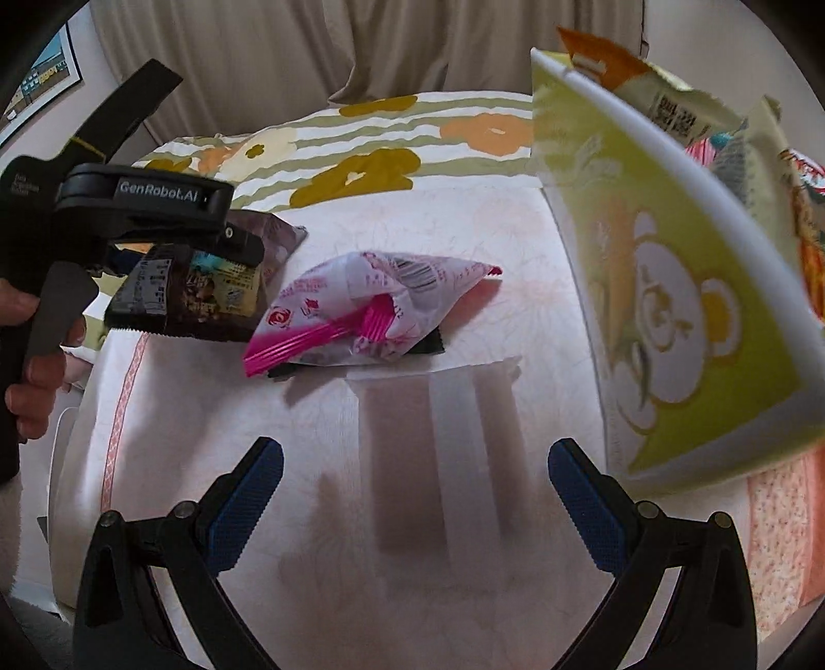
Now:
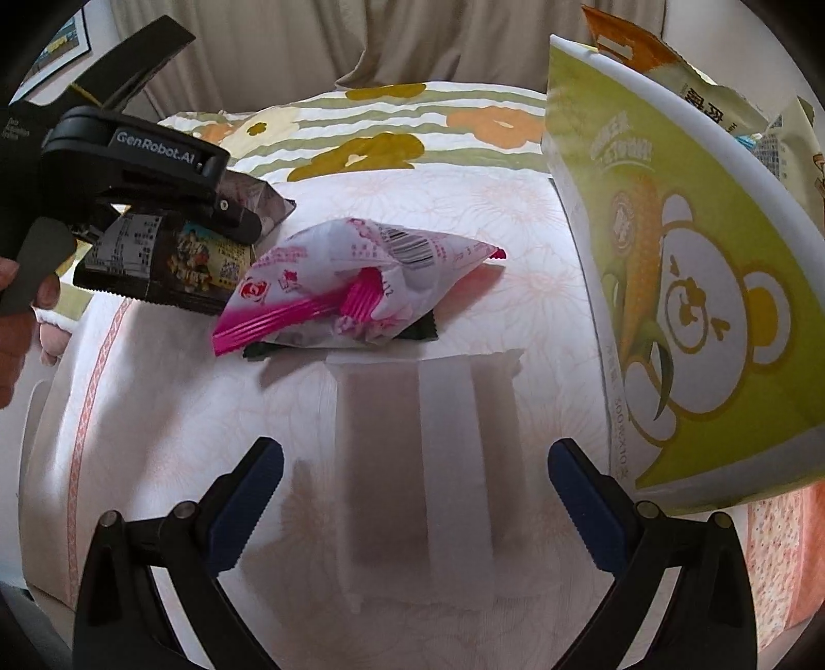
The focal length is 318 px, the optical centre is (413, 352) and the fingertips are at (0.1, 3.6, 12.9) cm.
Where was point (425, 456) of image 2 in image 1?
[438, 456]
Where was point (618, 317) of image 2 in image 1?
[604, 321]
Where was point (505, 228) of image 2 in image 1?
[500, 243]
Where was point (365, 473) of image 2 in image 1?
[386, 473]
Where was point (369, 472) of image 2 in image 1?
[390, 473]
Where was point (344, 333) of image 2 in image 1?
[361, 352]
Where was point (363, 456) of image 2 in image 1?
[384, 459]
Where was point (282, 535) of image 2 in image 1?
[313, 533]
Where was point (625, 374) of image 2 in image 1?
[613, 372]
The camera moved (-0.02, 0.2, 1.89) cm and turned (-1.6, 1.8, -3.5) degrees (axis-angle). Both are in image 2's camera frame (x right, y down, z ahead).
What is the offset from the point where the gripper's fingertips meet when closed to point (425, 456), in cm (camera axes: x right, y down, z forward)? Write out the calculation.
In image 1: (438, 456)
Lens distortion: small
With the camera's turn undone = (438, 456) rotated by (1.6, -1.8, 3.5) degrees = (422, 447)
Shift in y = 447 - 456 = -9 px, too small to triangulate
Depth ~ 11.9 cm
Right of the camera ~ 0.5 cm
Down from the camera ~ 4.1 cm
Offset = (right, down, depth) - fingertips = (0.5, 4.1, 11.9) - (0.1, 3.6, 12.9) = (0.4, 0.5, -1.0) cm
Would the fingertips close on that exact spot? yes
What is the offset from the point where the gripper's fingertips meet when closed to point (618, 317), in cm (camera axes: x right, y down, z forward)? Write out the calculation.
In image 1: (604, 321)
Lens distortion: too large to triangulate
Depth ~ 12.0 cm
Right of the camera ~ 9.2 cm
Down from the camera ~ -1.6 cm
Offset = (right, down, depth) - fingertips = (9.2, -1.6, 12.0) - (0.1, 3.6, 12.9) = (9.1, -5.2, -0.9) cm
Would the fingertips close on that exact spot? no
